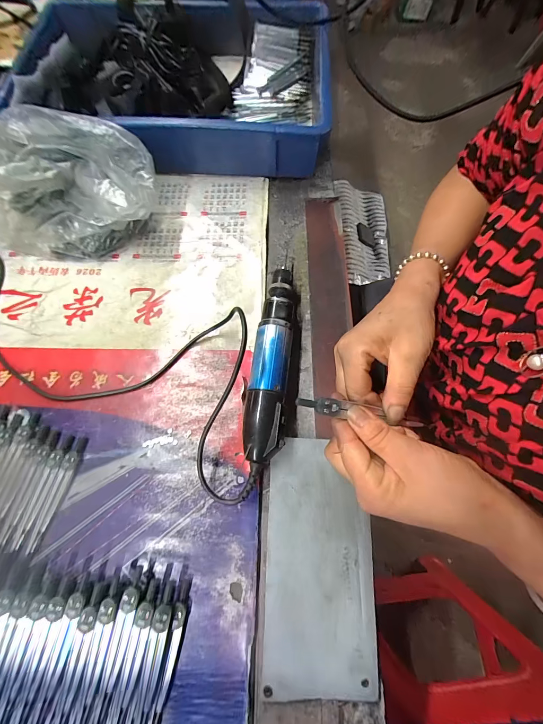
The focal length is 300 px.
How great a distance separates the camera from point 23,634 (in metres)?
0.24

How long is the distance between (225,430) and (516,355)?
0.25m

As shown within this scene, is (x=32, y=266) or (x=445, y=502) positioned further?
(x=32, y=266)

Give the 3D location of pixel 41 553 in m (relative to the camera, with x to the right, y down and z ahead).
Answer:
(-0.213, 0.177, 0.276)

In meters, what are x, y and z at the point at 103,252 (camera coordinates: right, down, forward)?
(-0.214, -0.139, 0.380)

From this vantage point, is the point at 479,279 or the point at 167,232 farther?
the point at 167,232

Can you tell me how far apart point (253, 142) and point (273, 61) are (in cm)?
21.2

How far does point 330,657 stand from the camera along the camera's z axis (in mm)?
243

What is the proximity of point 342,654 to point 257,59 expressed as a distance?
0.74m

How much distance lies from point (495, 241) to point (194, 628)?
394 mm

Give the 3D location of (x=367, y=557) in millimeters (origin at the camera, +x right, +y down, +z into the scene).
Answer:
(86, 176, 269)

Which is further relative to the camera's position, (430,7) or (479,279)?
(430,7)

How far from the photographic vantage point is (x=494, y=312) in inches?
8.18

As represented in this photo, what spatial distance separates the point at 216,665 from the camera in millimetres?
249

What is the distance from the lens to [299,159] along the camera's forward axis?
39.4cm

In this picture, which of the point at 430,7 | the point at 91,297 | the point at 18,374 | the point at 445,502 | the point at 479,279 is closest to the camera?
the point at 445,502

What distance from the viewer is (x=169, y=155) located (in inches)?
15.79

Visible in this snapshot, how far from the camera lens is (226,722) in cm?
23.6

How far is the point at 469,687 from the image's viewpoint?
416 millimetres

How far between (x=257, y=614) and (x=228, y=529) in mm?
70

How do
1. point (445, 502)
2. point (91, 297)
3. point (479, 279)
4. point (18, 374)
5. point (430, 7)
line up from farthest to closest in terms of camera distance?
1. point (430, 7)
2. point (91, 297)
3. point (18, 374)
4. point (479, 279)
5. point (445, 502)

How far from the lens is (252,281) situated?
373 mm

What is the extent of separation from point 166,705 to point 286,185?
0.57m
